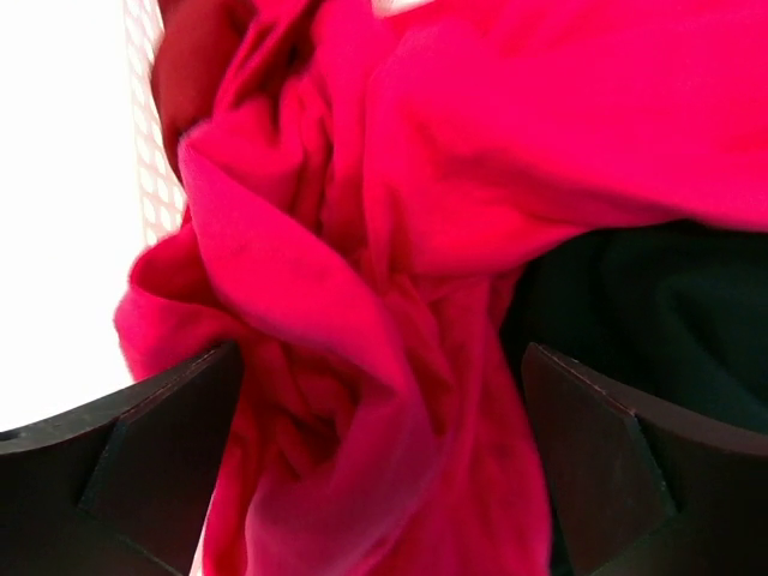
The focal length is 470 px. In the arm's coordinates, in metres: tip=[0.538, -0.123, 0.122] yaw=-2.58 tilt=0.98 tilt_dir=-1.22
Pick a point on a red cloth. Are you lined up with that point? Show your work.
Red cloth: at (379, 168)
Going straight down, the gripper lands at: (379, 352)
Error right in the picture ≈ -0.006 m
Error up in the picture ≈ 0.051 m
Picture right, in the arm's axes = (cos(yaw), sin(yaw)) = (cos(-2.58), sin(-2.58)) = (-0.846, -0.533)
Picture up, in the arm's axes = (-sin(yaw), cos(yaw)) = (0.533, -0.846)
Move = error right × picture right + error up × picture up = -0.006 × (-0.846, -0.533) + 0.051 × (0.533, -0.846) = (0.032, -0.040) m
Target = tip + move = (0.538, -0.123) + (0.032, -0.040) = (0.570, -0.163) m
Distance to move = √(0.032² + (-0.040)²) = 0.051 m
Lined up (within 0.02 m)? 0.051 ≥ 0.02, so no
